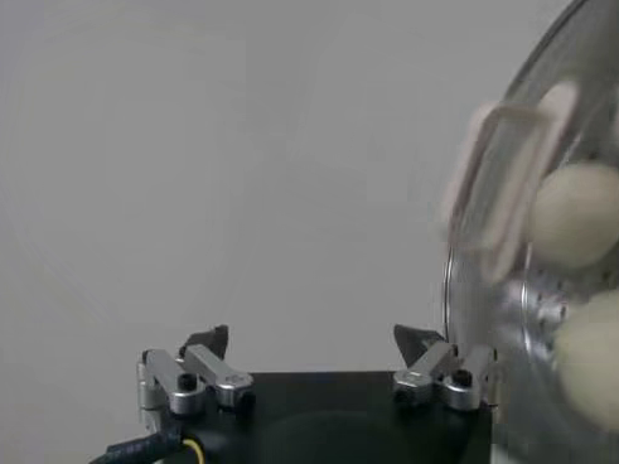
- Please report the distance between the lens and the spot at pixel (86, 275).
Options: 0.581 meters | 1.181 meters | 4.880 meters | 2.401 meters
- 0.581 meters
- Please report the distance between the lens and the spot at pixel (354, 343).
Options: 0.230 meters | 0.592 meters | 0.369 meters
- 0.592 meters
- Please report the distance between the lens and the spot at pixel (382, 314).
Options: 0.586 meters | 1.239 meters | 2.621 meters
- 0.586 meters
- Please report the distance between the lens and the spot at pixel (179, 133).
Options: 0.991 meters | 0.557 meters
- 0.557 meters
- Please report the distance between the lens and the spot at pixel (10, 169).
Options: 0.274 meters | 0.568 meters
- 0.568 meters
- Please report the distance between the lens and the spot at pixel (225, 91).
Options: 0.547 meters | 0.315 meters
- 0.547 meters
